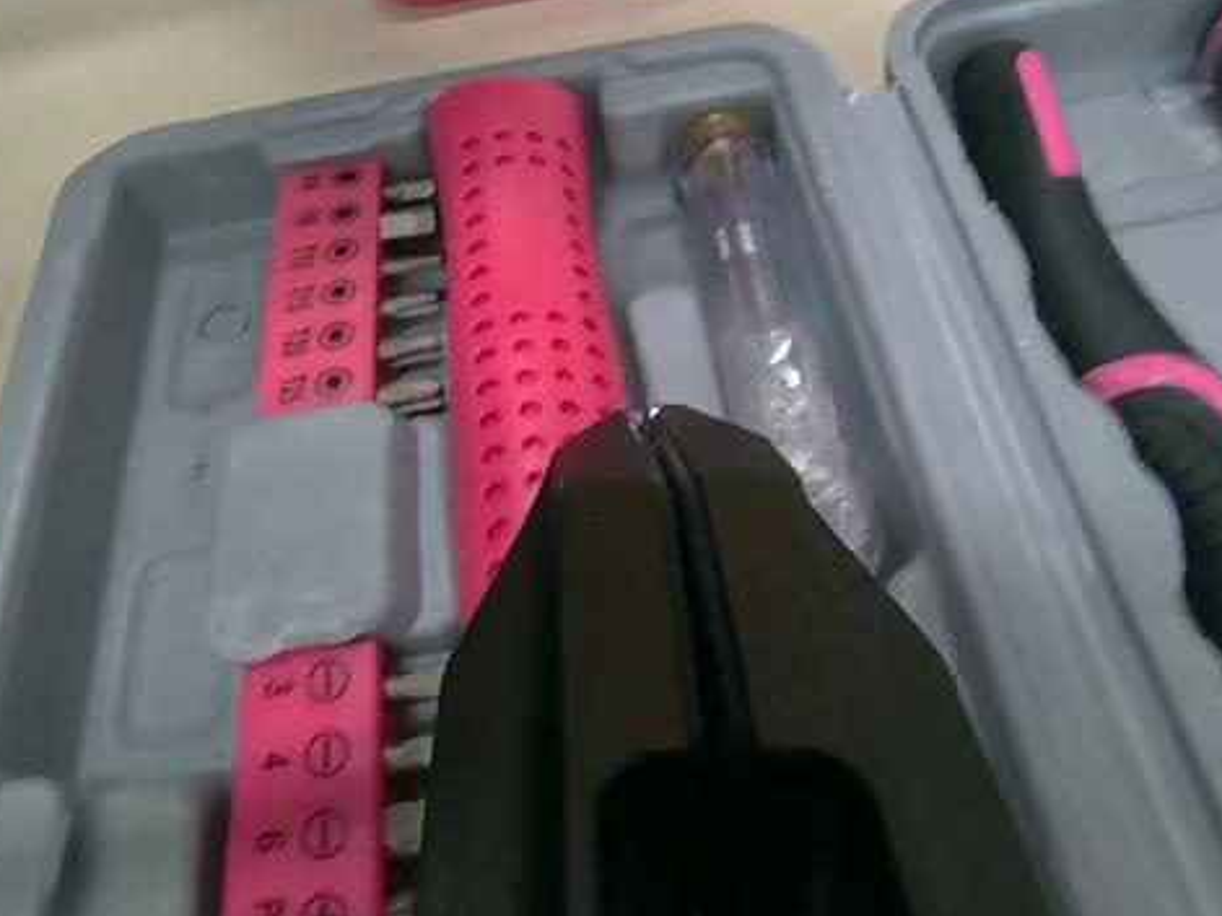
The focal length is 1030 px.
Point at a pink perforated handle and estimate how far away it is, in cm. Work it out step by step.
Pixel: (533, 349)
Endpoints: (451, 349), (614, 338)
Apparent span = sqrt((614 - 451)^2 + (349 - 338)^2) = 163 px
Real span ≈ 2.1 cm
Distance = focal length * real span / apparent span = 1030 * 2.1 / 163 = 13.3 cm
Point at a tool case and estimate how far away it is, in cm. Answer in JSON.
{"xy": [55, 834], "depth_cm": 10.6}
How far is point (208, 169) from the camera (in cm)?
16.3
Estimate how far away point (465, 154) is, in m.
0.148
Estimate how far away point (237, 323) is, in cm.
15.9
